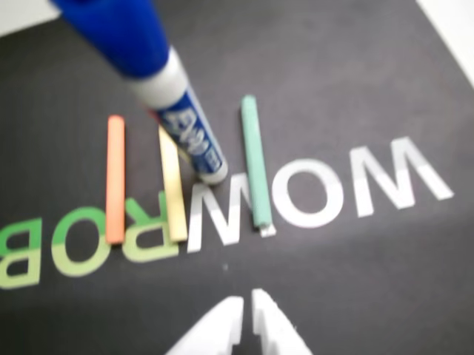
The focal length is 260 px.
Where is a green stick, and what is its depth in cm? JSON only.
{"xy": [254, 159], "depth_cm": 14.5}
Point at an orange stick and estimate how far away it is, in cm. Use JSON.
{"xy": [115, 177], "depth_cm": 15.2}
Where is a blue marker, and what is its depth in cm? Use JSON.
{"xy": [185, 132], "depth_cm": 9.3}
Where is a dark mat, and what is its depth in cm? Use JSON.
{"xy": [355, 89], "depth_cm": 16.1}
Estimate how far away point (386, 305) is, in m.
0.12
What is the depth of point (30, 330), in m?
0.14
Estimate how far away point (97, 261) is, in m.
0.15
